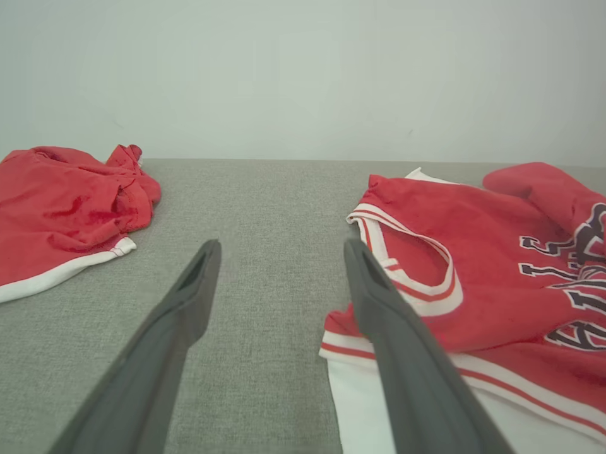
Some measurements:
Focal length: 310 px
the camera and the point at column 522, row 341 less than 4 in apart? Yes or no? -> No
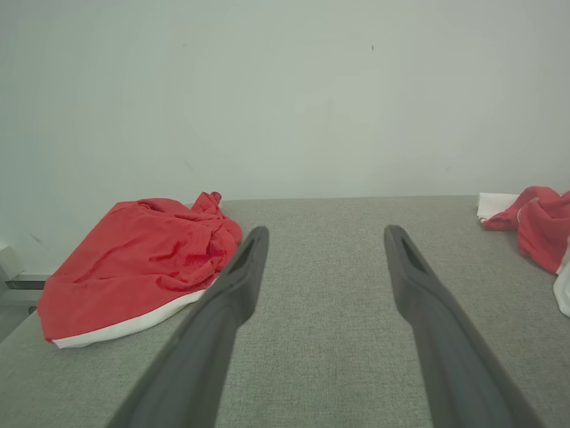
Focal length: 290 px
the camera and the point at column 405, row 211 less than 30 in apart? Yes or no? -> Yes
